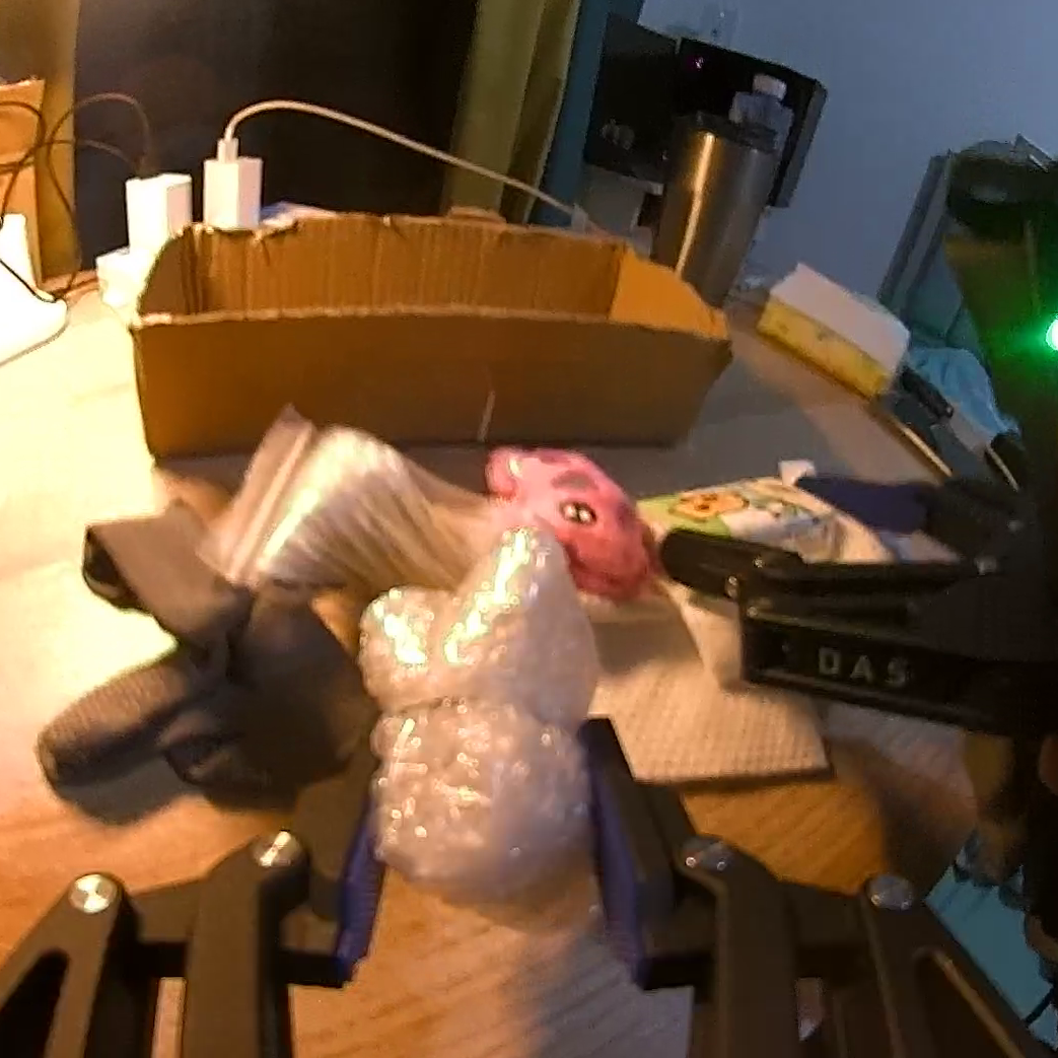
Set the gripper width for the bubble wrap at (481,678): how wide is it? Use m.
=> about 0.039 m
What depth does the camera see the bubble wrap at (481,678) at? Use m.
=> about 0.104 m
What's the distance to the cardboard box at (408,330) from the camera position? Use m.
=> about 0.212 m
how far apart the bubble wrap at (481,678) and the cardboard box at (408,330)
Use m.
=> about 0.155 m
